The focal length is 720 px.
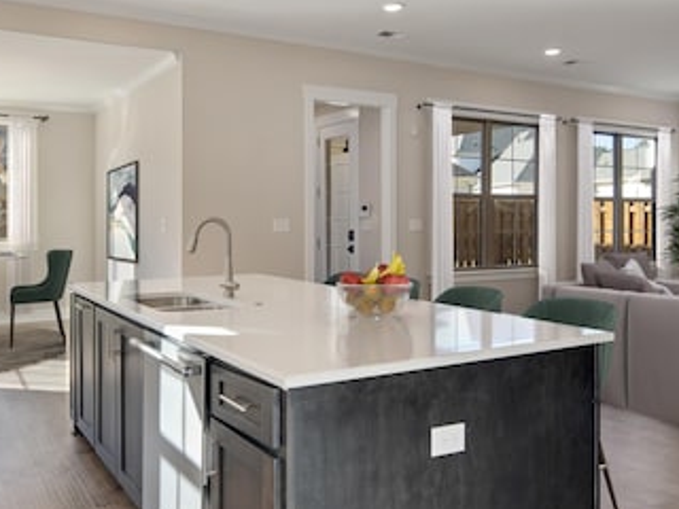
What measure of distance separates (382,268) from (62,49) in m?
4.06

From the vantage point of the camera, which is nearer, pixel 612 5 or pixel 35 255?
pixel 612 5

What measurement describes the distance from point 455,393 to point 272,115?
4.46 meters

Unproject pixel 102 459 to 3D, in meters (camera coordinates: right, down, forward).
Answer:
(-1.16, 1.00, 3.46)

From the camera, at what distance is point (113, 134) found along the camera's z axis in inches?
308

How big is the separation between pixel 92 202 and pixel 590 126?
19.7 ft

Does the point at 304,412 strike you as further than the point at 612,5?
No

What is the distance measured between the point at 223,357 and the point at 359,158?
17.5 feet

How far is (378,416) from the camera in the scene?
6.24 feet

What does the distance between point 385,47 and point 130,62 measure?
7.55 ft

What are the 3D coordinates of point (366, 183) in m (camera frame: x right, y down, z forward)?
(0.25, -0.70, 7.10)

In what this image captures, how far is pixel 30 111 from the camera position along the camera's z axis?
8.36 m

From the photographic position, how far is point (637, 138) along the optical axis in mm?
9090

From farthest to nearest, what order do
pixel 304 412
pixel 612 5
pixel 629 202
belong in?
pixel 629 202 → pixel 612 5 → pixel 304 412

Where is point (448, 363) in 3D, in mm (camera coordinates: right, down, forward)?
(299, 301, 1997)

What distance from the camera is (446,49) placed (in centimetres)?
677

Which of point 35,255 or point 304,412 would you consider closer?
point 304,412

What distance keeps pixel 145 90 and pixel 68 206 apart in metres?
2.62

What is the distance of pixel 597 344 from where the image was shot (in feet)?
7.70

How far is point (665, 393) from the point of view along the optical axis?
4370mm

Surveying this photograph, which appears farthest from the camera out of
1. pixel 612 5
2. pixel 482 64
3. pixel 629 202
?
pixel 629 202

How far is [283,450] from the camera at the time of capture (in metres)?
1.79

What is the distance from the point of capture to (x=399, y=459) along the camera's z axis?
1.94 metres
